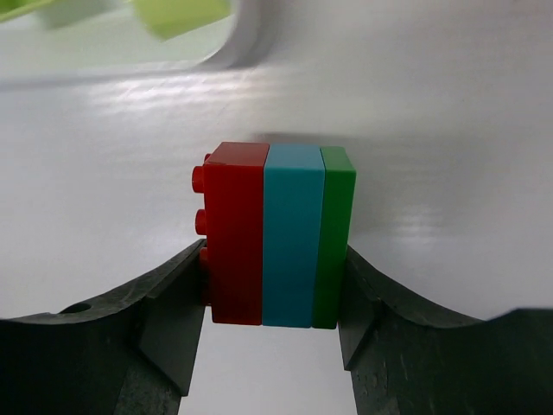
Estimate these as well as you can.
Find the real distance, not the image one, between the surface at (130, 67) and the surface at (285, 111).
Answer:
0.069 m.
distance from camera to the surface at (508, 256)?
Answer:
0.163 m.
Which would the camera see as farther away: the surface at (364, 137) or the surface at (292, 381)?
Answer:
The surface at (292, 381).
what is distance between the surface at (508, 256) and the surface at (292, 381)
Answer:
0.138 m.
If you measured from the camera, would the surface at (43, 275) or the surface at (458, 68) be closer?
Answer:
The surface at (458, 68).
